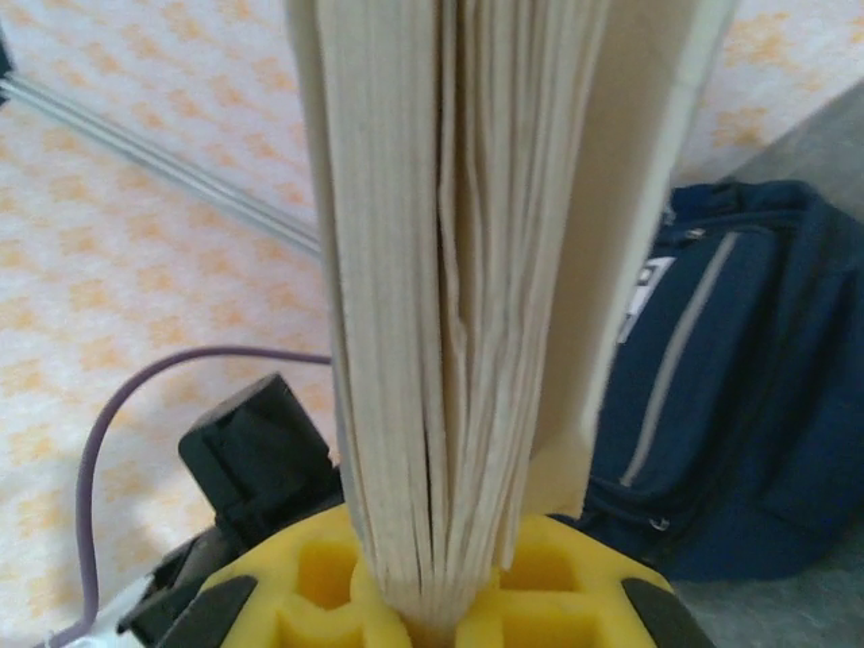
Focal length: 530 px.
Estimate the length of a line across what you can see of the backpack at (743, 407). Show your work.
Physical size ≈ 28.5 cm
Opposite edges: (698, 580), (803, 184)
Size in pixels = √((803 − 698)² + (580 − 184)²) = 410 px
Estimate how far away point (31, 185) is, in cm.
79.3
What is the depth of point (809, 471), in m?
0.283
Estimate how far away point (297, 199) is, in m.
0.884
